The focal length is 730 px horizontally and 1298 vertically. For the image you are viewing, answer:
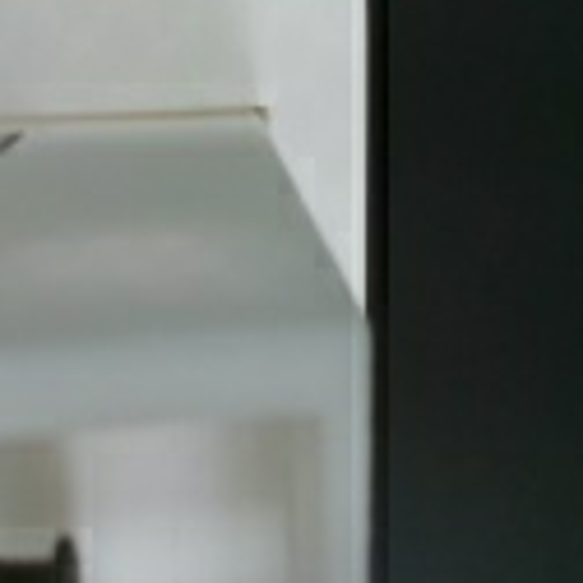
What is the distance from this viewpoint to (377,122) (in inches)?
7.07

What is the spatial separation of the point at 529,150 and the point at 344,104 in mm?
62

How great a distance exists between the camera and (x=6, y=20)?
0.138 meters

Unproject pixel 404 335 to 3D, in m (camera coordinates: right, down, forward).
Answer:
(0.029, 0.006, 0.187)

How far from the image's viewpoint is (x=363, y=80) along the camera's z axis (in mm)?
149

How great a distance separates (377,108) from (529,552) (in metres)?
0.080

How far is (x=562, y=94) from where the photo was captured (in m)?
0.185

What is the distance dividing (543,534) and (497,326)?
1.41 inches

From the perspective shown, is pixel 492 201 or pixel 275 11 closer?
pixel 275 11

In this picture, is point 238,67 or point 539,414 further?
point 539,414

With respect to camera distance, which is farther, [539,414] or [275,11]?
[539,414]

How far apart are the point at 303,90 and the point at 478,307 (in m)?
0.067

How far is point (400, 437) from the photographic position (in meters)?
0.191

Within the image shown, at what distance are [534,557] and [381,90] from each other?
83 millimetres

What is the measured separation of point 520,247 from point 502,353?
0.054ft

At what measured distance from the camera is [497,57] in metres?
0.182

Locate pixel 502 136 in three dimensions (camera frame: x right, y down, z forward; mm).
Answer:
(53, -22, 185)

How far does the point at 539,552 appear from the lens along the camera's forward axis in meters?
0.200

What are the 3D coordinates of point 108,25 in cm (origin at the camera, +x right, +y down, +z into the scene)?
(-3.6, -2.9, 14.1)

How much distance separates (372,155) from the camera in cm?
18.0

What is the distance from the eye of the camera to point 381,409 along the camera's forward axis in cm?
18.9
